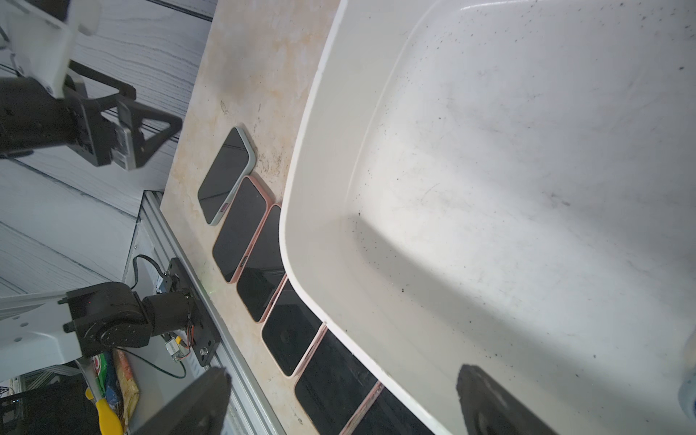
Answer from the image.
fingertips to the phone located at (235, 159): 14in
